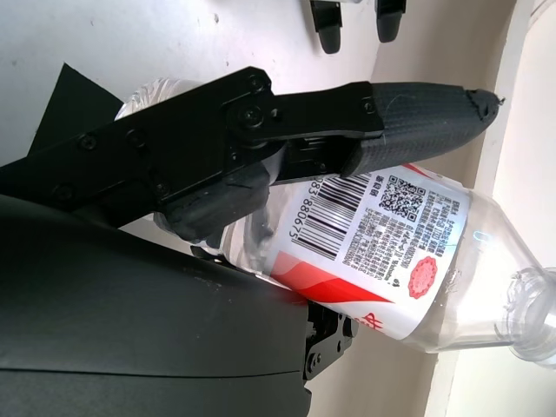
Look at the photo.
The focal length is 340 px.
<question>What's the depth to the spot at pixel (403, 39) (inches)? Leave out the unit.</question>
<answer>32.3</answer>
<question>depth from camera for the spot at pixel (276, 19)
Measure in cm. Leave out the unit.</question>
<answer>28.3</answer>
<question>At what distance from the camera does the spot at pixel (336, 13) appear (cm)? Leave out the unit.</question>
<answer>33.6</answer>
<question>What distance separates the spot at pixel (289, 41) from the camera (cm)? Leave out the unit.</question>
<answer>31.5</answer>
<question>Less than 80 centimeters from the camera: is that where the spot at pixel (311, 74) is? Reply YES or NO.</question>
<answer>YES</answer>
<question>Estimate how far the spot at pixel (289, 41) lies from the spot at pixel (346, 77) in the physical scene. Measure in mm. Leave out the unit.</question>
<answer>256</answer>
